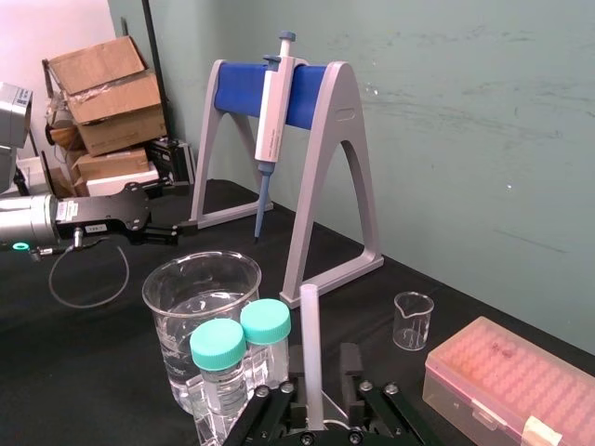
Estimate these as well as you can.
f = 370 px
depth reading for the spot at pixel (x=503, y=220): 0.662 m
depth excess of the spot at pixel (x=358, y=269) over the spot at pixel (x=345, y=89): 0.120 m
depth to the spot at pixel (x=539, y=323): 0.669 m
the spot at pixel (x=265, y=162) depth estimate: 0.443 m
the spot at pixel (x=135, y=341) camera depth: 0.400 m
the spot at pixel (x=296, y=74) observed depth: 0.423 m
